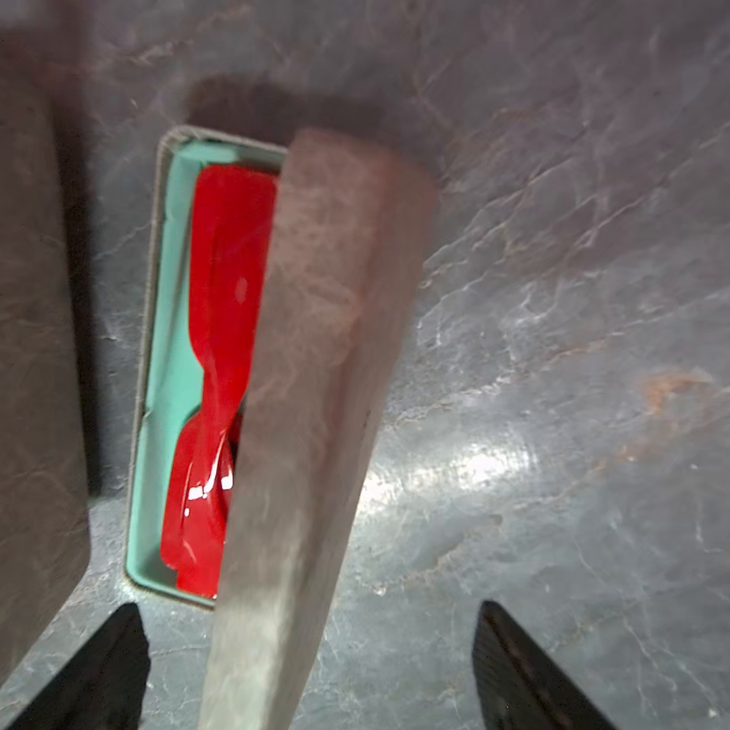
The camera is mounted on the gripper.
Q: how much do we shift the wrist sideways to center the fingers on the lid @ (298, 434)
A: Left: 0.002 metres
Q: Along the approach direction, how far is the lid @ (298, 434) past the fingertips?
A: 0.007 metres
